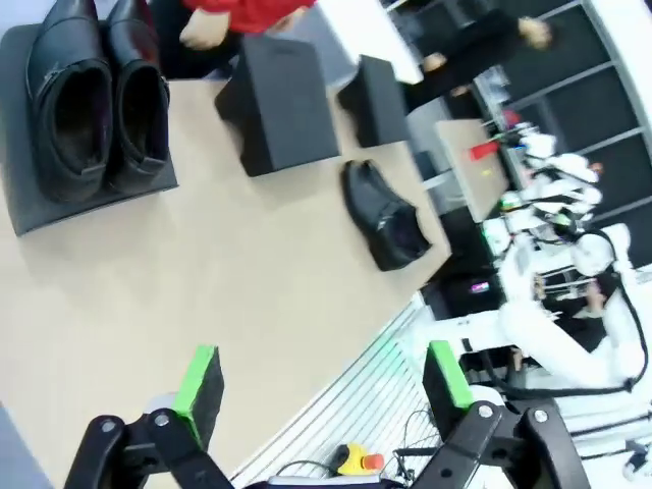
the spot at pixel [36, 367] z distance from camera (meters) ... 0.303
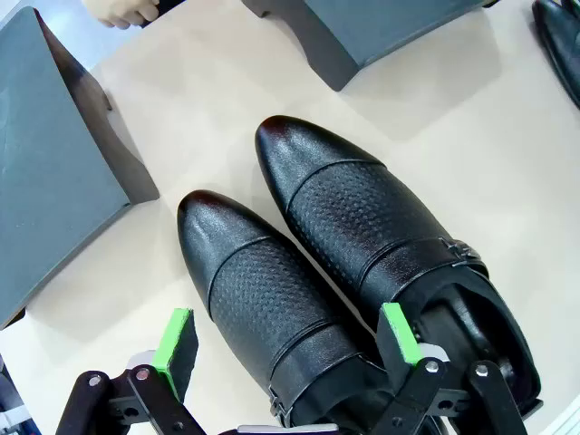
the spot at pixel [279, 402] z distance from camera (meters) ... 0.164
